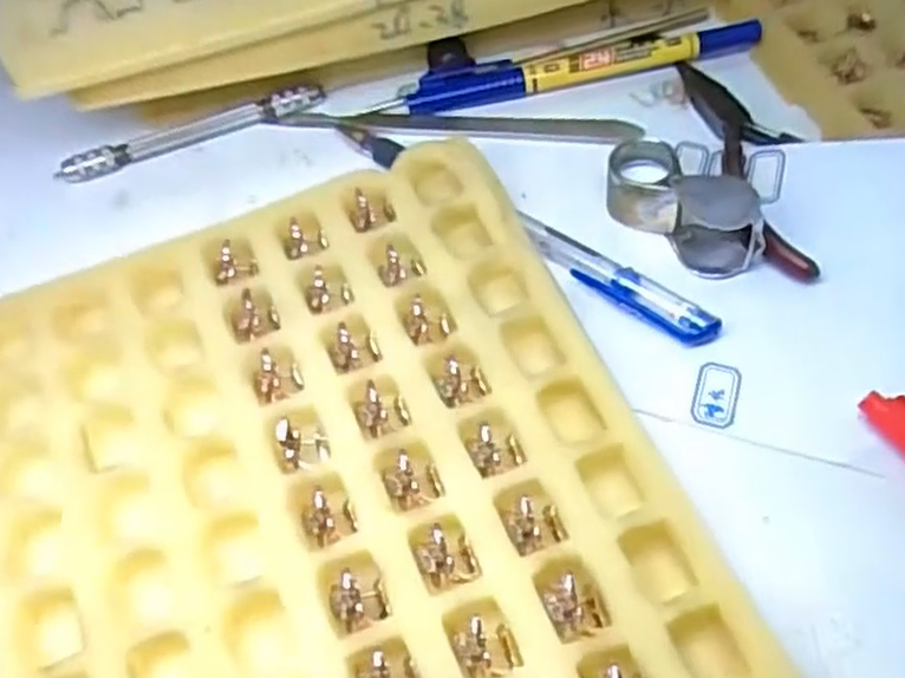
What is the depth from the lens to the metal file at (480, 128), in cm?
33.7
